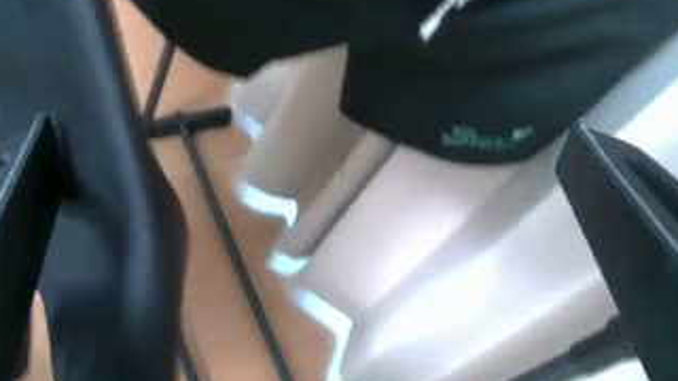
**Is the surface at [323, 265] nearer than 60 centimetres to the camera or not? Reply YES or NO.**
NO

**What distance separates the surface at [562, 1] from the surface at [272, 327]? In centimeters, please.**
82 centimetres

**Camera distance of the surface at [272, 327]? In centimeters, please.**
123 centimetres

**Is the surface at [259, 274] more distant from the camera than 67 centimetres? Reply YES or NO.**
YES

